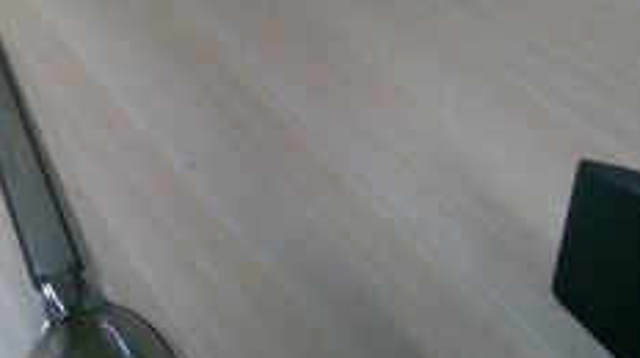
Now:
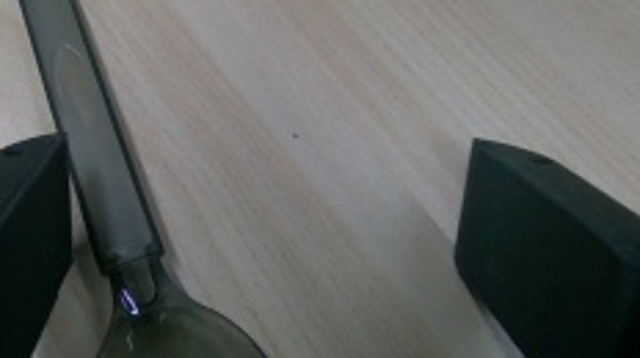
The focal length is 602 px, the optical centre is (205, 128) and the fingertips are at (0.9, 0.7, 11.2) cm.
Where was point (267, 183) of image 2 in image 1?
[169, 206]
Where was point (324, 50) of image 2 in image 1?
[212, 95]
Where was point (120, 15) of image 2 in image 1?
[49, 86]
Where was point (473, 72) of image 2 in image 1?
[333, 100]
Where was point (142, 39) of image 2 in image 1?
[67, 103]
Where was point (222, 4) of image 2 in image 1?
[130, 67]
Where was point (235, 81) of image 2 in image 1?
[142, 127]
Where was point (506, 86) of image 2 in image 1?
[360, 108]
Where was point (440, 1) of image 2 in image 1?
[305, 45]
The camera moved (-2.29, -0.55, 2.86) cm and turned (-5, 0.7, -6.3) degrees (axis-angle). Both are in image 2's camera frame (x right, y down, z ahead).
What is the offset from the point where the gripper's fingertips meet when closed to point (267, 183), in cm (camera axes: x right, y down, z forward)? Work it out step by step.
Same point in image 1: (169, 206)
Lens distortion: small
Corrected for the turn = (169, 206) rotated by (5, -0.7, 6.3) degrees = (156, 148)
Disparity in x = 156 - 267 = -111 px
Pixels from centre = 156 - 205 = -49 px
Depth = (focal length * move right - pixels from centre * move ahead) / disparity = (602 * (-2.29) - (-49) * 2.86) / (-111) = (-1378.58 - (-140.14)) / (-111) = -1238.44 / (-111) = 11.2 cm
Right of the camera = (x - centre x) * depth / focal length = (267 - 205) * 11.2 / 602 = 1.2 cm
Down from the camera = (y - centre y) * depth / focal length = (183 - 128) * 11.2 / 602 = 1.0 cm
Offset = (right, down, depth) - fingertips = (1.2, 1.0, 11.2) - (0.9, 0.7, 11.2) = (0.3, 0.3, 0.0) cm
Between the fingers? yes
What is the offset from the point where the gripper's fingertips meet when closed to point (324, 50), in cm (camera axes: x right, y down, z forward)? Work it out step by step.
Same point in image 1: (212, 95)
Lens distortion: small
Corrected for the turn = (212, 95) rotated by (5, -0.7, 6.3) degrees = (211, 43)
Disparity in x = 211 - 324 = -113 px
Pixels from centre = 211 - 205 = 6 px
Depth = (focal length * move right - pixels from centre * move ahead) / disparity = (602 * (-2.29) - 6 * 2.86) / (-113) = (-1378.58 - 17.16) / (-113) = -1395.74 / (-113) = 12.4 cm
Right of the camera = (x - centre x) * depth / focal length = (324 - 205) * 12.4 / 602 = 2.5 cm
Down from the camera = (y - centre y) * depth / focal length = (50 - 128) * 12.4 / 602 = -1.6 cm
Offset = (right, down, depth) - fingertips = (2.5, -1.6, 12.4) - (0.9, 0.7, 11.2) = (1.6, -2.3, 1.2) cm
Between the fingers? no
